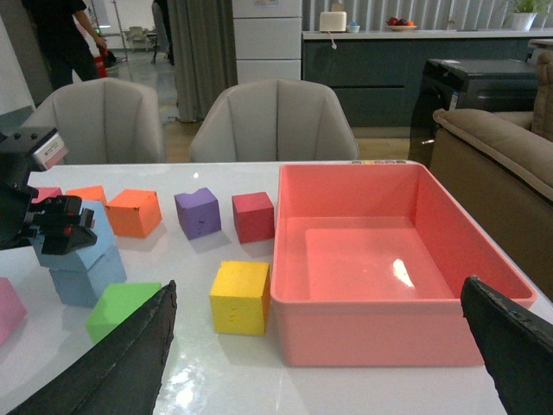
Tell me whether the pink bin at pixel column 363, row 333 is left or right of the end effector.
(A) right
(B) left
A
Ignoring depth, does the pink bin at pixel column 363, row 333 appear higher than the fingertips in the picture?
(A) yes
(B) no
B
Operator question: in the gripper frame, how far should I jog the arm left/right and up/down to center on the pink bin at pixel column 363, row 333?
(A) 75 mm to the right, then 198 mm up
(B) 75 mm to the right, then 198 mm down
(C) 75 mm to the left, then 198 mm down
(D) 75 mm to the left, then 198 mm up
B
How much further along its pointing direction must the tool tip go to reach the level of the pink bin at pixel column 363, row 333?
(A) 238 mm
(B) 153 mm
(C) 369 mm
B
